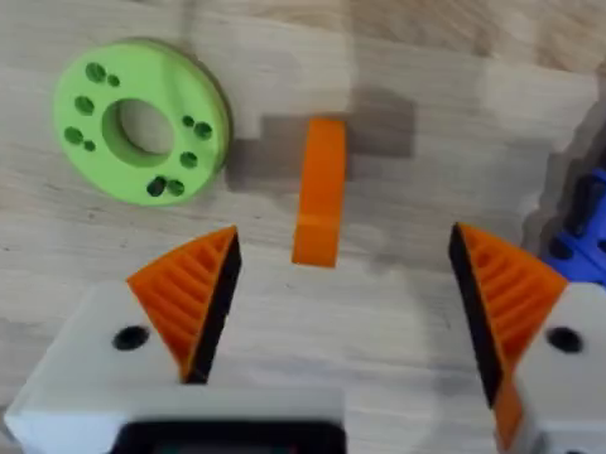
[request] So how far away from us is the point at (x=422, y=140) in this picture?
(A) 26.4cm
(B) 48.0cm
[reply] A
[request] How far is the point at (x=345, y=87) from me, looking through this camera?
(A) 25.2cm
(B) 48.9cm
(C) 6.7cm
(D) 13.0cm
[reply] A
[request] Does the point at (x=493, y=178) sit beyond the 20cm mark from the camera?
(A) No
(B) Yes
[reply] B
[request] How far is the point at (x=418, y=233) located from the point at (x=317, y=294)?
(A) 11.8cm
(B) 8.3cm
[reply] B
[request] is the point at (x=317, y=294) closer than 14cm to the camera
(A) Yes
(B) No
[reply] B
